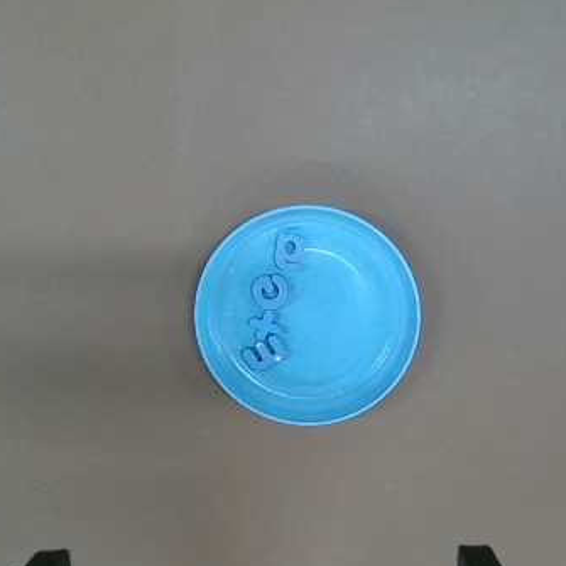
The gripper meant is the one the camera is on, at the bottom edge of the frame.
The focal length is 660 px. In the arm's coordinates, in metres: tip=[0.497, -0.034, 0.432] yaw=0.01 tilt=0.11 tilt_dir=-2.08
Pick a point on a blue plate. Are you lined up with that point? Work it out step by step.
Blue plate: at (306, 299)
Going straight down, the gripper lands at: (317, 283)
Offset right in the picture ≈ -0.010 m
Offset up in the picture ≈ -0.014 m
Picture right, in the arm's axes = (cos(yaw), sin(yaw)) = (cos(0.01), sin(0.01)) = (1.000, 0.010)
Picture up, in the arm's axes = (-sin(yaw), cos(yaw)) = (-0.010, 1.000)
Move = offset right * picture right + offset up * picture up = -0.010 * (1.000, 0.010) + (-0.014) * (-0.010, 1.000) = (-0.010, -0.014) m
New position = tip + move = (0.497, -0.034) + (-0.010, -0.014) = (0.487, -0.048) m
Length of the move = sqrt((-0.010)^2 + (-0.014)^2) = 0.017 m
Lined up (within 0.02 m)? 0.017 < 0.02, so yes
